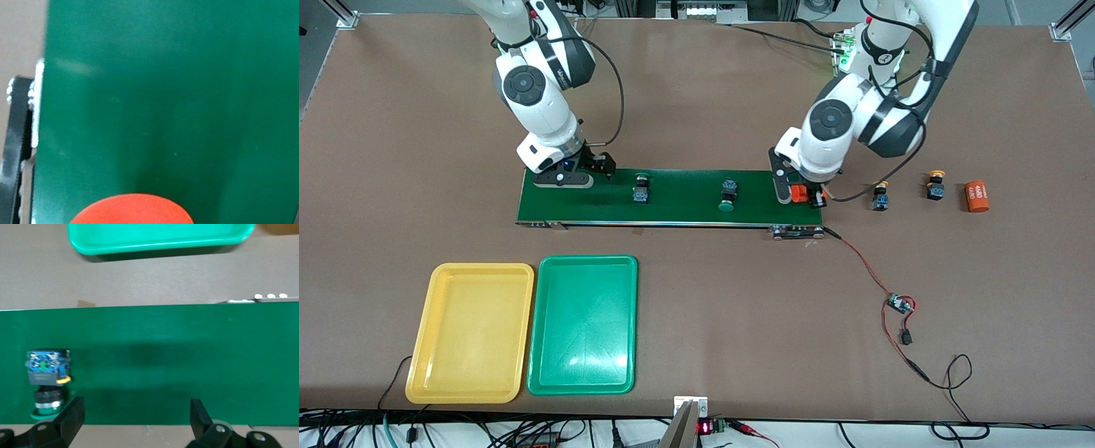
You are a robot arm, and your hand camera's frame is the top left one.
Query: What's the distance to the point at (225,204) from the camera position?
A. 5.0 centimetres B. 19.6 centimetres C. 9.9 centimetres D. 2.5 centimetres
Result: B
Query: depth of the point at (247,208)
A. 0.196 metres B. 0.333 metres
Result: A
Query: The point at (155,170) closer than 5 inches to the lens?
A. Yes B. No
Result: B
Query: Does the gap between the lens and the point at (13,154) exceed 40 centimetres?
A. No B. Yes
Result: A
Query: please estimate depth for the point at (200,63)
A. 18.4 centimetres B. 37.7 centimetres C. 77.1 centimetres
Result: A
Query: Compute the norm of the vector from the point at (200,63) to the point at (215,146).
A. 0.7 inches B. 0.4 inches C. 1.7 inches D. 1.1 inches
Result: C
